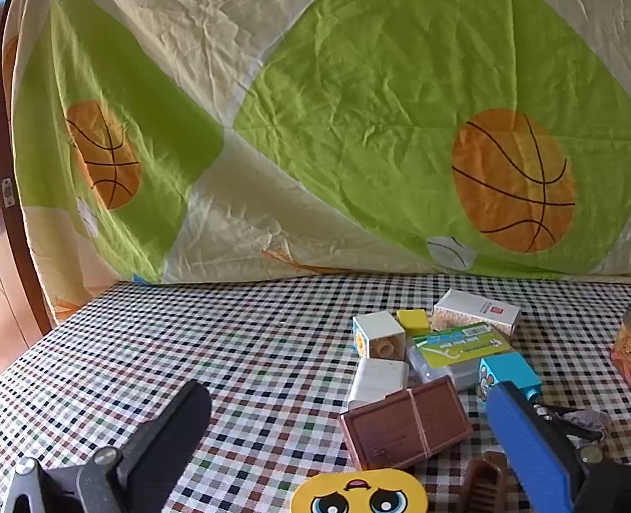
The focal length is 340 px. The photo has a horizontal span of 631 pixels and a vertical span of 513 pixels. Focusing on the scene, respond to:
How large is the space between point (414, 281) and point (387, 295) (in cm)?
5.3

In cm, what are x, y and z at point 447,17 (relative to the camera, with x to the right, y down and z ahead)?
(12.5, -25.0, 25.8)

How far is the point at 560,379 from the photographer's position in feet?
0.665

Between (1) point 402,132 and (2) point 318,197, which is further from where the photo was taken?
(2) point 318,197

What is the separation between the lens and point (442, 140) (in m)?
0.307

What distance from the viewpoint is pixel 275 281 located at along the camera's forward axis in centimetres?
42.8

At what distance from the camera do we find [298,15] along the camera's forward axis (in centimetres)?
28.4

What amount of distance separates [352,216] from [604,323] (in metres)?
0.315

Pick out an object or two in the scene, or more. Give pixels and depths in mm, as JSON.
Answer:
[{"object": "basketball-print sheet", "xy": [385, 108], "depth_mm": 308}, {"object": "white box", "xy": [476, 312], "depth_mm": 270}, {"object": "green-labelled case", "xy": [459, 353], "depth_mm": 221}, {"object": "brown chocolate-bar block", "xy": [405, 422], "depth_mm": 166}, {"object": "yellow cube", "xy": [412, 320], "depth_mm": 266}, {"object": "yellow face block", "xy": [358, 512], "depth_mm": 113}]

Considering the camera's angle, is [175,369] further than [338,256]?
No

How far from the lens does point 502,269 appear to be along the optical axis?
368 millimetres

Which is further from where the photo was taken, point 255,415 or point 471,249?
point 471,249

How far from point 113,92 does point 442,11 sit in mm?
402

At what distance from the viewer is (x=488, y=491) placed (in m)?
0.126

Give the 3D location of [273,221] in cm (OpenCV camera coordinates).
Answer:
(-5.0, -4.2, 39.6)

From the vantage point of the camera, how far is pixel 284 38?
0.297m

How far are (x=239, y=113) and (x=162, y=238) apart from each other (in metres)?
0.186

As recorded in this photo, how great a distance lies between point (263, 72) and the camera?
31.3cm
